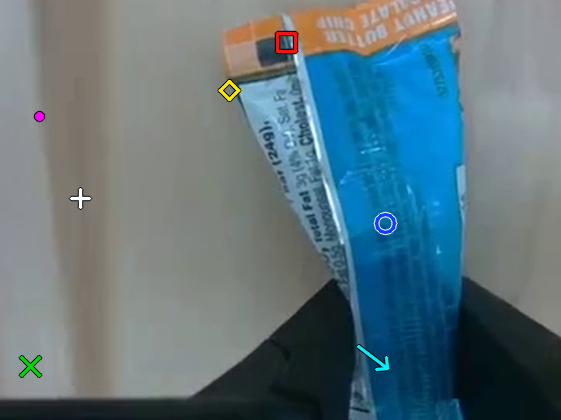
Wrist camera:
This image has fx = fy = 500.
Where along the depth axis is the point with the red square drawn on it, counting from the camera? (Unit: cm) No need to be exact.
8 centimetres

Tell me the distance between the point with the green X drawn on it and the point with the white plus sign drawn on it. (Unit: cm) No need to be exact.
4 centimetres

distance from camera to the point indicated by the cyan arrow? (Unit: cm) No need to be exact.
8 centimetres

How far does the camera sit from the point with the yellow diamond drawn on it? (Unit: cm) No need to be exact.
10 centimetres

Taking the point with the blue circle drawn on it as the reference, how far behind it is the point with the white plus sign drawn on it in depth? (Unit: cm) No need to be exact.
3 centimetres

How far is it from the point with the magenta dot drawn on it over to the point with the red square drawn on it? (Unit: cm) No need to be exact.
5 centimetres

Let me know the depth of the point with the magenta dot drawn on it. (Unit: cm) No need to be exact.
11 centimetres

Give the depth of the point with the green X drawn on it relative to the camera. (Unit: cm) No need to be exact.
12 centimetres

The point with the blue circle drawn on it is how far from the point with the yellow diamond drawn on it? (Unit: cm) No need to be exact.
4 centimetres

